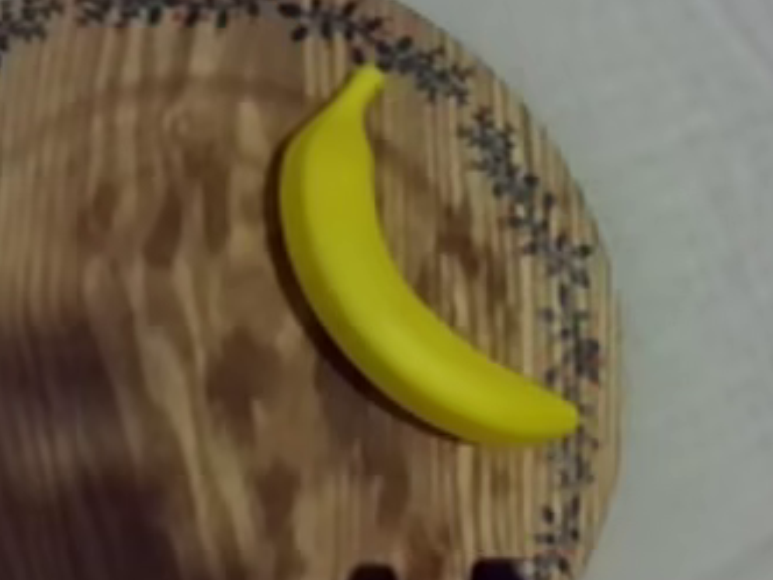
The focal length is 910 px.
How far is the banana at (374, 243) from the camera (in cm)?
32.8
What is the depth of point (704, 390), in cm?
36.8
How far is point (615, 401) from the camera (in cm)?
34.6
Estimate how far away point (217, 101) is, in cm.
33.3
